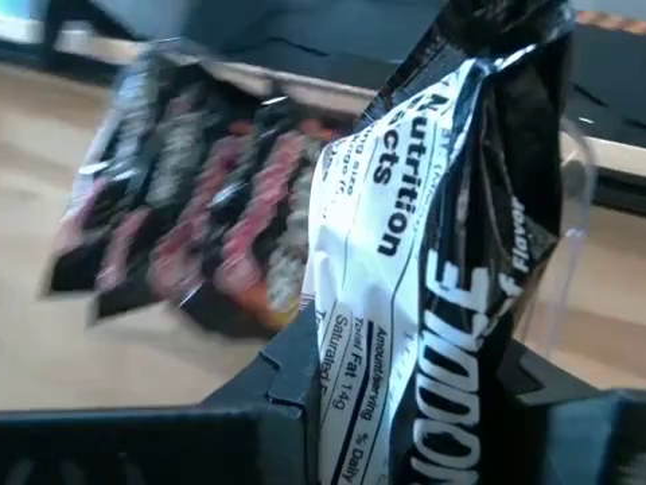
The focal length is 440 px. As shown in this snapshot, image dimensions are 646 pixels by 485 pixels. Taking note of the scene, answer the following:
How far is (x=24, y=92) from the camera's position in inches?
16.44

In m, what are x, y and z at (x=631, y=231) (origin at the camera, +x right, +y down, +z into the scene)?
(0.196, -0.007, 0.268)

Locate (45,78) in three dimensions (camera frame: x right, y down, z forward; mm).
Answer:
(-259, -153, 413)

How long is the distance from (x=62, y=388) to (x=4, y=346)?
71 mm

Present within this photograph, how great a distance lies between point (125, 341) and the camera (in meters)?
0.35

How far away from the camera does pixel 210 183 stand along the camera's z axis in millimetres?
233

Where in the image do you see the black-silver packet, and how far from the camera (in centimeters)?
[439, 256], 6.4 centimeters

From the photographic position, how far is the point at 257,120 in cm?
24.4

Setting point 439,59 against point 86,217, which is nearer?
point 439,59

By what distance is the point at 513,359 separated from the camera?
0.232ft

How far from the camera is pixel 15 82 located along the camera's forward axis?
0.42 m

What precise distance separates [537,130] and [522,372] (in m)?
0.04

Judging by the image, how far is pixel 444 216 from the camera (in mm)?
64

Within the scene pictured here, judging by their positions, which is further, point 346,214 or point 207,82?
point 207,82

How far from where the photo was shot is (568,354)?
0.883ft

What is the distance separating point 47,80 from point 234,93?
271mm

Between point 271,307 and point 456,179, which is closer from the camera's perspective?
point 456,179

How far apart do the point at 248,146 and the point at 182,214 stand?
0.166ft
